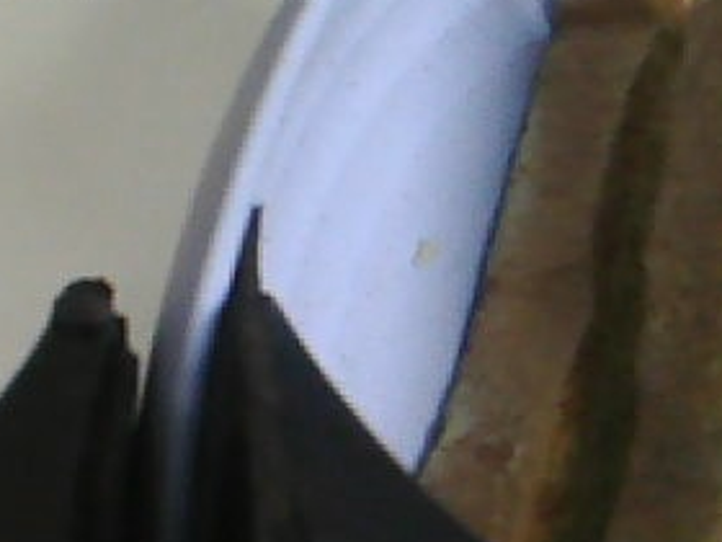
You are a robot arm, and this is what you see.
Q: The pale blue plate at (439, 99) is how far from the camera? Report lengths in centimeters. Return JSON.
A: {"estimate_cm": 19.3}
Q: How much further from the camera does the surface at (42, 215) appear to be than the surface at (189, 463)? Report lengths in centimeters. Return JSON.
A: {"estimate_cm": 18.6}
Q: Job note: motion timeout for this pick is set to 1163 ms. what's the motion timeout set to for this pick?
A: The motion timeout is 1163 ms.
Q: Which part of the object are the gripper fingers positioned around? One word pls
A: Rim
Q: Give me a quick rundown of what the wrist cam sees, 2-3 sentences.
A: Two dark gripper fingers come in from the bottom left, on either side of the rim of a pale bluish-white dish-like object. A brown surface with a dark greenish-brown stripe runs down the right side, and the upper left is plain light grey. The image is fairly blurry.
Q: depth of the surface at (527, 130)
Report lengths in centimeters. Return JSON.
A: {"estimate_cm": 20.2}
